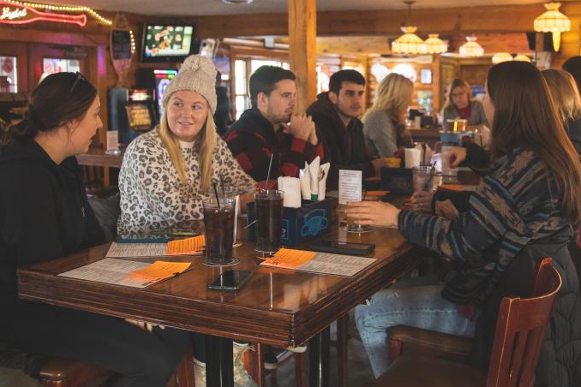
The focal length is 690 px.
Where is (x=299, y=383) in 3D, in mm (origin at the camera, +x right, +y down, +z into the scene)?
(48, 874, 3282)

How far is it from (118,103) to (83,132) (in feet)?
25.5

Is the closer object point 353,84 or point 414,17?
point 353,84

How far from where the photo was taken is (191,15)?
34.5 feet

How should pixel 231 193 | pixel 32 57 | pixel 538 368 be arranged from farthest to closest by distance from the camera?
1. pixel 32 57
2. pixel 231 193
3. pixel 538 368

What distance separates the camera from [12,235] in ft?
7.14

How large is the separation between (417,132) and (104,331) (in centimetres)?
687

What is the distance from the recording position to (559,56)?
818 cm

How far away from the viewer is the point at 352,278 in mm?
1832

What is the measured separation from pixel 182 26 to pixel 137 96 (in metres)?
1.39

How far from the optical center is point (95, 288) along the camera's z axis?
73.8 inches

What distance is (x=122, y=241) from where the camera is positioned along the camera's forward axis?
232cm

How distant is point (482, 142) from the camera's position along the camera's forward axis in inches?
226

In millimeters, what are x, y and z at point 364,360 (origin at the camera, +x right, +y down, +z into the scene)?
(406, 905, 3799)

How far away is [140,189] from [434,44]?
6.88 m

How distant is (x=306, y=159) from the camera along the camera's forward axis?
3.65m

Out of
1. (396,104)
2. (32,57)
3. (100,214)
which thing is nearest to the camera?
(100,214)

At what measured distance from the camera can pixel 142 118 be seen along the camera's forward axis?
30.0 feet

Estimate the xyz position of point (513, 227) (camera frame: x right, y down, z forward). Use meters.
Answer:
(0.68, 0.10, 2.06)

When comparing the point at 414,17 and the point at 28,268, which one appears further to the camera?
the point at 414,17

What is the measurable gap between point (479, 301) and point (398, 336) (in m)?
0.35

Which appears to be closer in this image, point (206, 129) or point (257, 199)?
point (257, 199)

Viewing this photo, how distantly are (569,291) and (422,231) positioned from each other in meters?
0.48
